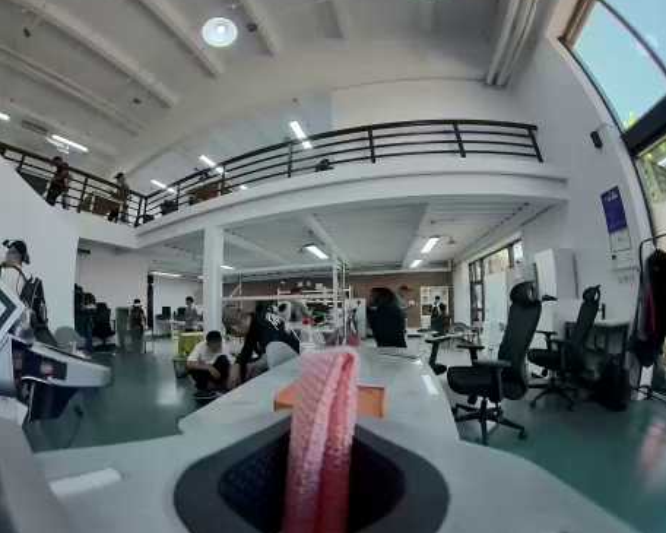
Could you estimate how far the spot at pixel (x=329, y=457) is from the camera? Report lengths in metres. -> Roughly 0.066m from the viewpoint.
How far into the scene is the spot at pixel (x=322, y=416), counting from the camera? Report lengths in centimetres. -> About 7.3cm.
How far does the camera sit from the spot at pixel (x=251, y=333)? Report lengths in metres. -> Somewhere near 1.536m.
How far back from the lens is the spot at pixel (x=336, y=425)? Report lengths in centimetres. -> About 7.3cm from the camera.
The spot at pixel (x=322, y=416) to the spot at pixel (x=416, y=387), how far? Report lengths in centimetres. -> Roughly 73.0cm in a straight line.
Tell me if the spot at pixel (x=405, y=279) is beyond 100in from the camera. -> Yep.
